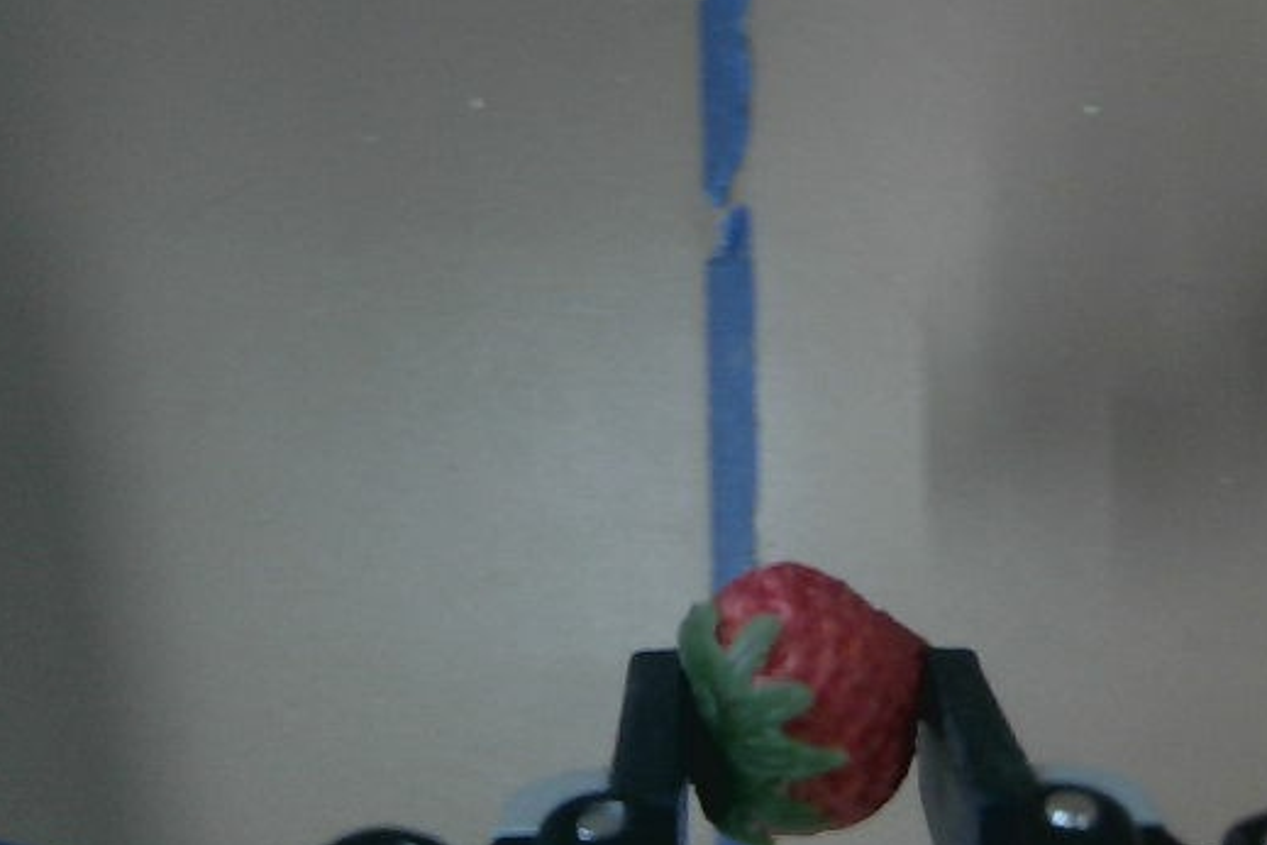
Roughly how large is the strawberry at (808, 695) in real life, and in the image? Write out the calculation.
Real size ≈ 3.3 cm
Opposite edges: (790, 562), (826, 828)
Apparent size = sqrt((826 - 790)^2 + (828 - 562)^2) = 268 px
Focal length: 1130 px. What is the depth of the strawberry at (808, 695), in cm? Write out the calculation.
Depth = focal length * real size / apparent size = 1130 * 3.3 / 268 = 13.9 cm
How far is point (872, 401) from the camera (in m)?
0.21
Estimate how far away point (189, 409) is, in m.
0.25
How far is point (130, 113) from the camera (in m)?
0.24
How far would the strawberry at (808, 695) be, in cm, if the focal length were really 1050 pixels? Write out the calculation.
Depth = focal length * real size / apparent size = 1050 * 3.3 / 268 = 12.9 cm
